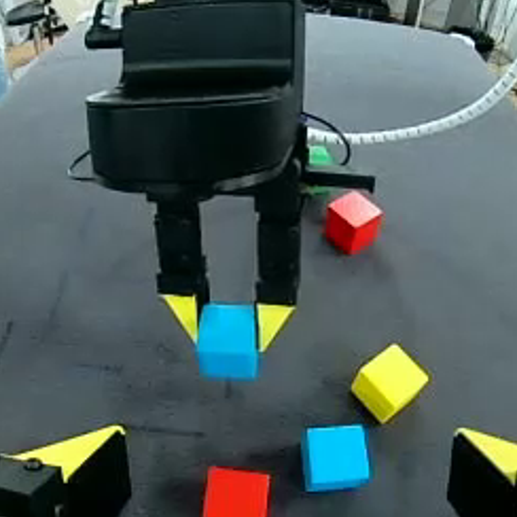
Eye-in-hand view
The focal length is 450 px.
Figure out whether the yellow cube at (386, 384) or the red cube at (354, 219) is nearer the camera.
yellow cube
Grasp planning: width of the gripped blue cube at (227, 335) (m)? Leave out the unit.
0.032
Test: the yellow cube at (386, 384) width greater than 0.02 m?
Yes
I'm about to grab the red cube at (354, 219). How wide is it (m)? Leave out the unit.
0.044
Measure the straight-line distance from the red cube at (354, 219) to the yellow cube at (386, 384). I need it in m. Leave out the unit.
0.129
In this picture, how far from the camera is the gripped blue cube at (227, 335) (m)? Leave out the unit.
0.232
